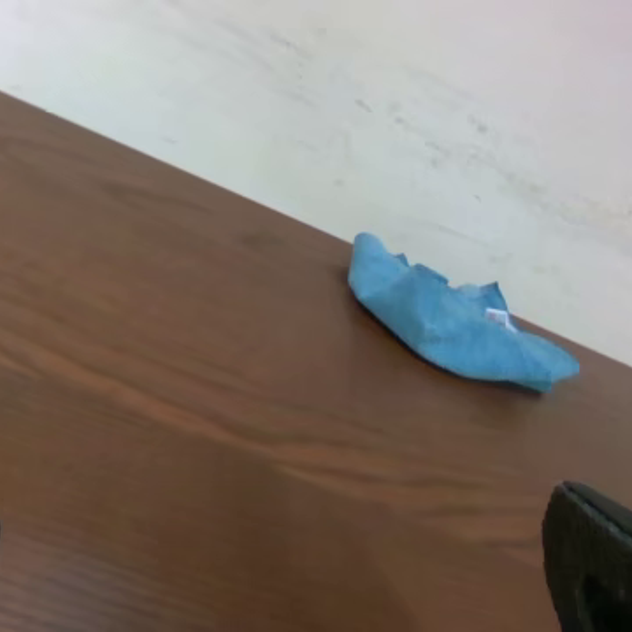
The estimated depth of the cloth at pixel 452,322 from the camera is 476 mm.
With respect to the gripper tips, the lateral displacement of the cloth at pixel 452,322 is 153 mm right.
